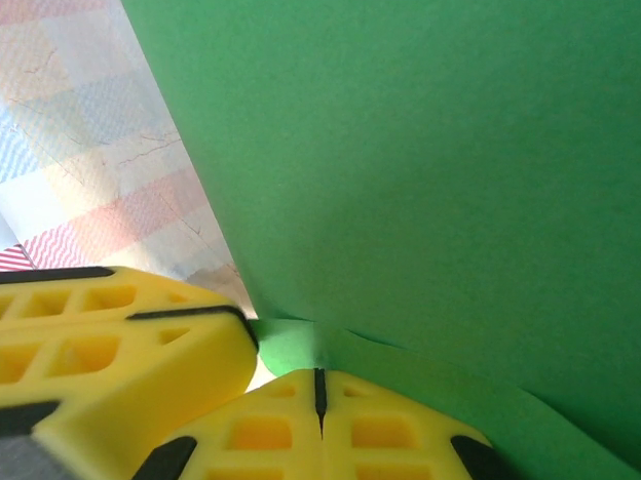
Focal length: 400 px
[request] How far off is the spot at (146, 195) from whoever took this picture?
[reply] Approx. 11.6 cm
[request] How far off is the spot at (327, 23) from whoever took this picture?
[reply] Approx. 4.7 cm
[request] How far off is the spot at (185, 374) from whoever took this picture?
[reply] Approx. 7.3 cm
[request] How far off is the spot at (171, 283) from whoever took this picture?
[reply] Approx. 9.5 cm
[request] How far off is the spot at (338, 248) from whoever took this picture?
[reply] Approx. 6.5 cm
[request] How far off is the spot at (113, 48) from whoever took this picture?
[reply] Approx. 8.5 cm
